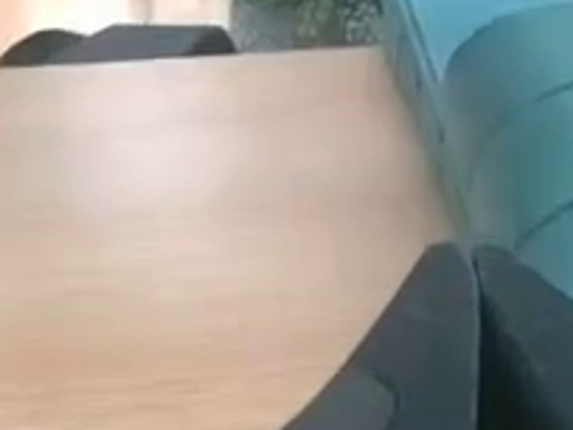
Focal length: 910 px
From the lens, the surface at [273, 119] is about 259 millimetres away.
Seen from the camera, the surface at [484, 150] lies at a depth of 183 millimetres.
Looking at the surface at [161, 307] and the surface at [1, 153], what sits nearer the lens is the surface at [161, 307].
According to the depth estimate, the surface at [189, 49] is 451 millimetres from the camera.
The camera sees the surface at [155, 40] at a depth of 463 millimetres.
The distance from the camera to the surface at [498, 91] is 183 millimetres.
